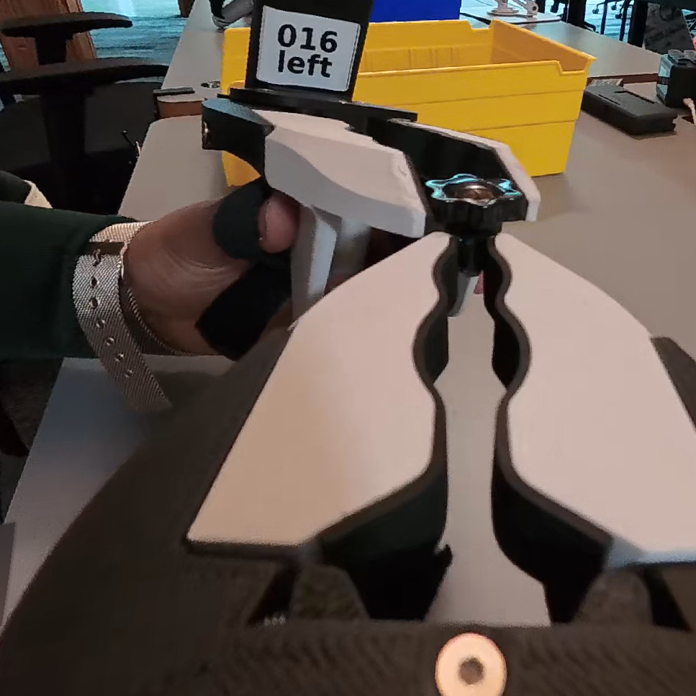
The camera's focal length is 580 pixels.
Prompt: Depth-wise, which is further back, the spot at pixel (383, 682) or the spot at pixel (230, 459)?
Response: the spot at pixel (230, 459)

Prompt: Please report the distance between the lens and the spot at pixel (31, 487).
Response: roughly 0.28 m

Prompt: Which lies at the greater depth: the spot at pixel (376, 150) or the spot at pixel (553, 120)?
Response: the spot at pixel (553, 120)

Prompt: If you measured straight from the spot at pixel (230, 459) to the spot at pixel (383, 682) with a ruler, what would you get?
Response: roughly 0.04 m

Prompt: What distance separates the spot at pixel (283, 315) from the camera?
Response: roughly 0.20 m

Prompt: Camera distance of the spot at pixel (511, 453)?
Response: roughly 0.08 m

